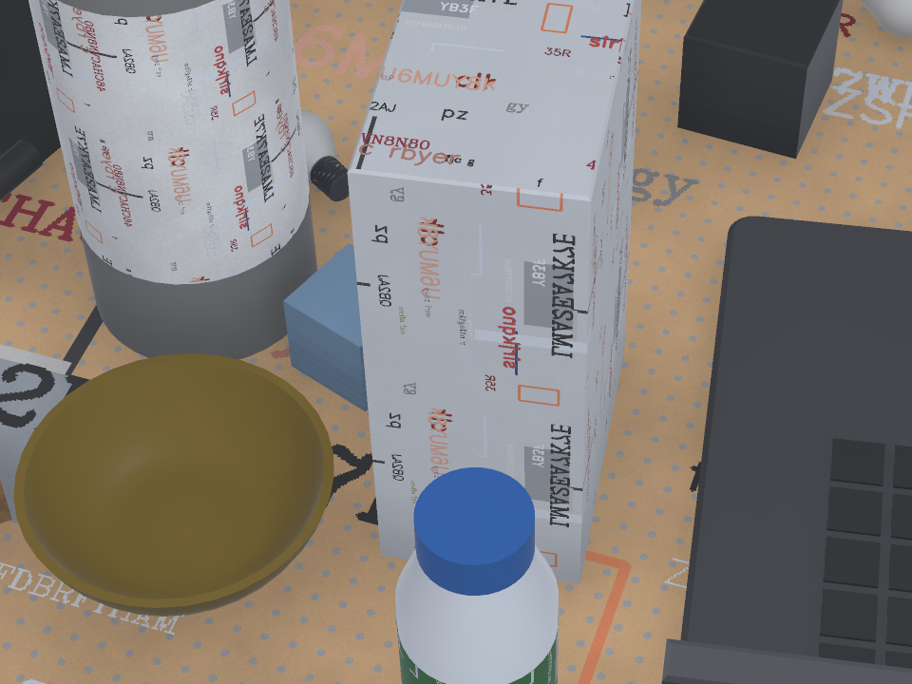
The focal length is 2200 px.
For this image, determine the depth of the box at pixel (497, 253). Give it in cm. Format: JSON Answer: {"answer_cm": 56.2}
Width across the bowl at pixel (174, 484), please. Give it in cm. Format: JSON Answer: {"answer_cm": 9.5}
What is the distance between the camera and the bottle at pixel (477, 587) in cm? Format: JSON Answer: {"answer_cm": 54.1}
